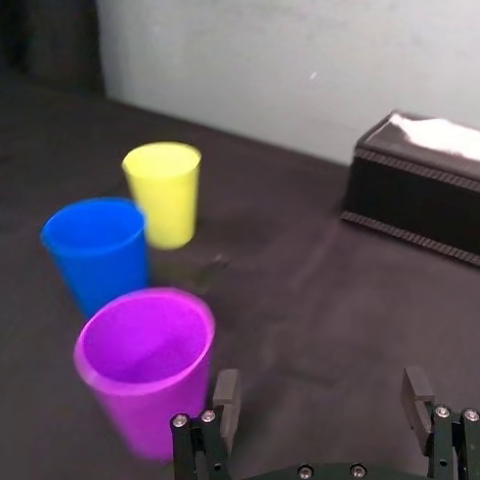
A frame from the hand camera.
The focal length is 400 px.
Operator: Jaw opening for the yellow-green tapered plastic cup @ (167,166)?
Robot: ~5 cm
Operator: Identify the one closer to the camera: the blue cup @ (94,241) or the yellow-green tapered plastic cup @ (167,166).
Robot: The blue cup
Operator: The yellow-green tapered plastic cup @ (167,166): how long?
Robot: ~10 cm
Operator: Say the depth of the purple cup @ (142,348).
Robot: ~24 cm
